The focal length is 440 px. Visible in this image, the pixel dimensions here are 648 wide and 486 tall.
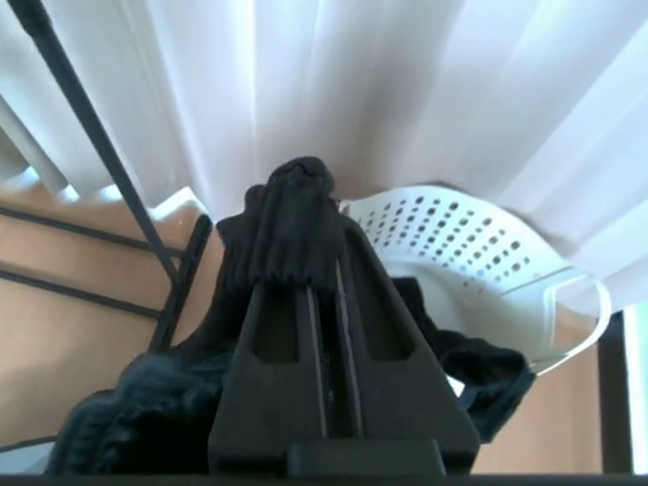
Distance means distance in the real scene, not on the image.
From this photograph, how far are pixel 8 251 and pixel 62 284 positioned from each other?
0.18m

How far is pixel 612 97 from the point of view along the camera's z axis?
0.60 m

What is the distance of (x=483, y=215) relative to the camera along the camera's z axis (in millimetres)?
913

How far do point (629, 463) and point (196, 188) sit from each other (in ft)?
3.63

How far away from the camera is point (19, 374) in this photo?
0.95 m

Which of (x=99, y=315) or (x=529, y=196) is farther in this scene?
(x=99, y=315)

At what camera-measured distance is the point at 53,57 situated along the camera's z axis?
430mm

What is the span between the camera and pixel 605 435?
102.7cm

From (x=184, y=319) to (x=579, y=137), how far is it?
87.1 cm

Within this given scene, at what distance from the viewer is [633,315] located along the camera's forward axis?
1054 millimetres

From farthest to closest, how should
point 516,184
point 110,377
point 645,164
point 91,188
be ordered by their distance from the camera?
point 91,188, point 110,377, point 516,184, point 645,164

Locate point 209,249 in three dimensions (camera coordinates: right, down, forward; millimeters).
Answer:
(-299, 16, 1132)

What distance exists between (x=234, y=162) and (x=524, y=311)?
2.203ft

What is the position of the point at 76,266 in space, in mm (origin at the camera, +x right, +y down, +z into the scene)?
(-636, 61, 1074)

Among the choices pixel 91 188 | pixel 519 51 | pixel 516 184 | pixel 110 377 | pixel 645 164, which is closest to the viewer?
pixel 519 51

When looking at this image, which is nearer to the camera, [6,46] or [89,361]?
[6,46]

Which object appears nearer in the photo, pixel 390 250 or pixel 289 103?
pixel 289 103

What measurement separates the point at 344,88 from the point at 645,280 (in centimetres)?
73.5

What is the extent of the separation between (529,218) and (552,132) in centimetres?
23.8

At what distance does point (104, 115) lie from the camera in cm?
81.7

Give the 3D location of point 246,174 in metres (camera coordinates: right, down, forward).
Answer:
(-0.183, -0.160, 1.025)

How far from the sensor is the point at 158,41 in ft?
2.10

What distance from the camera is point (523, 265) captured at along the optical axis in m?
0.90
